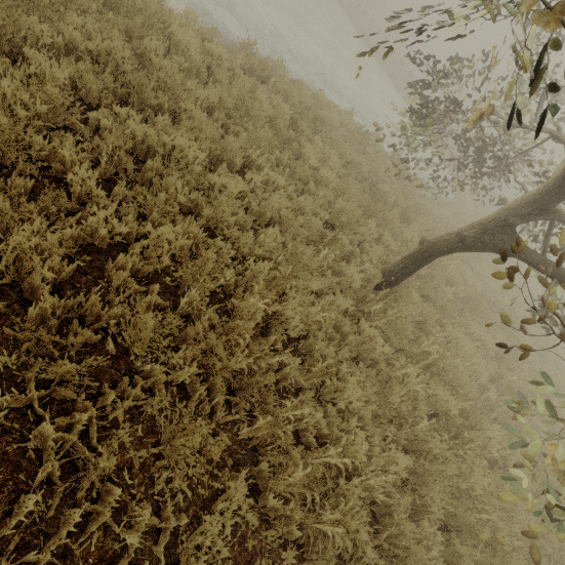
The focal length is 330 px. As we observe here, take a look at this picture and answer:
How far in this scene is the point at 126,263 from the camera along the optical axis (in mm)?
3515

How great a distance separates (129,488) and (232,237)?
307cm

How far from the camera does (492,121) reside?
7.46m

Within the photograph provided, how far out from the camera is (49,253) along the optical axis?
2.92 m

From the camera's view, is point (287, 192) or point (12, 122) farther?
point (287, 192)

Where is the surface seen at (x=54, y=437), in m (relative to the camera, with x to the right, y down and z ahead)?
(-1.73, 1.17, 2.50)

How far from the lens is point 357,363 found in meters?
5.55

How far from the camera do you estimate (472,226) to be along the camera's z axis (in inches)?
216

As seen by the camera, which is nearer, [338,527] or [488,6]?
[488,6]

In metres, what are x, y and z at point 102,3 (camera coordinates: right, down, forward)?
(-3.29, -5.09, 5.64)

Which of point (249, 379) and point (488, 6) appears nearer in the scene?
point (488, 6)

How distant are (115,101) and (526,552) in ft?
31.8

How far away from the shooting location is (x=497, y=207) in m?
23.9

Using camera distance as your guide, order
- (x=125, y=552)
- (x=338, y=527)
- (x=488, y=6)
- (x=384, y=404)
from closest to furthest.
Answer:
(x=488, y=6) → (x=125, y=552) → (x=338, y=527) → (x=384, y=404)

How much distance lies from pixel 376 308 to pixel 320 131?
6106 mm

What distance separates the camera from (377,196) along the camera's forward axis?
29.2 ft

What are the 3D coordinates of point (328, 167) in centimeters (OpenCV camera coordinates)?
(111, -279, 784)

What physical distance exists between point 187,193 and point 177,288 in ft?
4.42

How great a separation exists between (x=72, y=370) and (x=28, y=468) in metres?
0.73

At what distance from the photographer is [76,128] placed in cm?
422

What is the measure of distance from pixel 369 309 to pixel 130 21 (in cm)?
655

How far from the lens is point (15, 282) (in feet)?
9.73

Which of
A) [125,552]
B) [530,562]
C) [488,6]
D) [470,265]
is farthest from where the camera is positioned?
[470,265]
